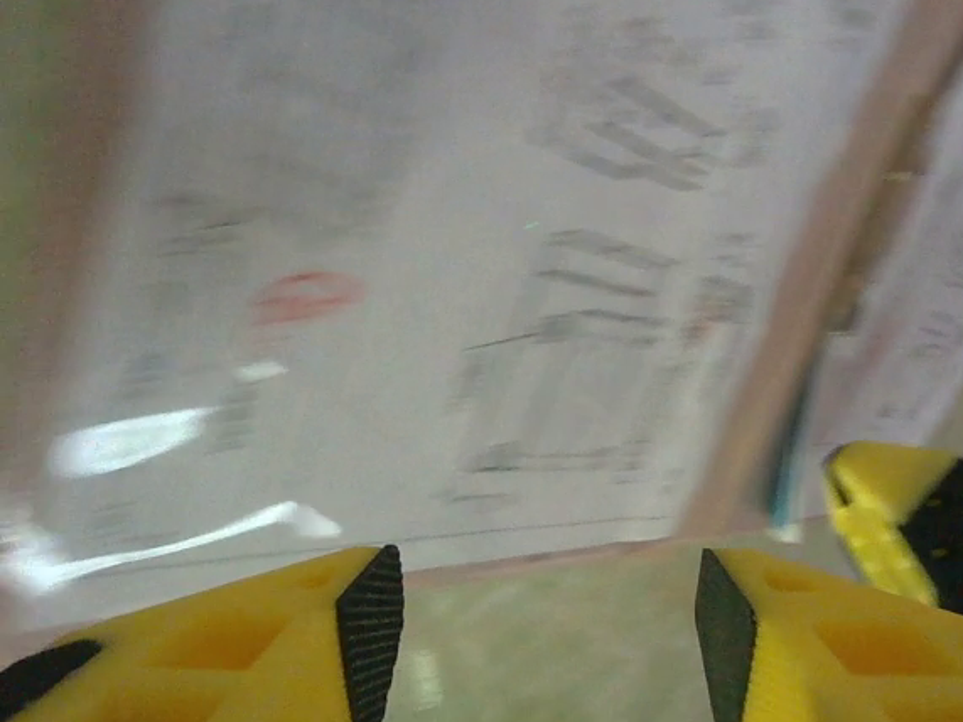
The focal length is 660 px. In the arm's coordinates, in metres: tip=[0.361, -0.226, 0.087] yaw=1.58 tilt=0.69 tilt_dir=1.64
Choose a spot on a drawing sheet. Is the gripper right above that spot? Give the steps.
Drawing sheet: at (462, 189)
Where the gripper would land: (343, 354)
Offset right in the picture ≈ 0.031 m
Offset up in the picture ≈ 0.032 m
Picture right, in the arm's axes = (cos(yaw), sin(yaw)) = (cos(1.58), sin(1.58)) = (-0.009, 1.000)
Picture up, in the arm's axes = (-sin(yaw), cos(yaw)) = (-1.000, -0.009)
Move = offset right × picture right + offset up × picture up = 0.031 × (-0.009, 1.000) + 0.032 × (-1.000, -0.009) = (-0.032, 0.031) m
Goal = tip + move = (0.361, -0.226) + (-0.032, 0.031) = (0.329, -0.195) m
Distance to move = √((-0.032)² + 0.031²) = 0.045 m
Lined up (within 0.02 m)? 0.045 ≥ 0.02, so no
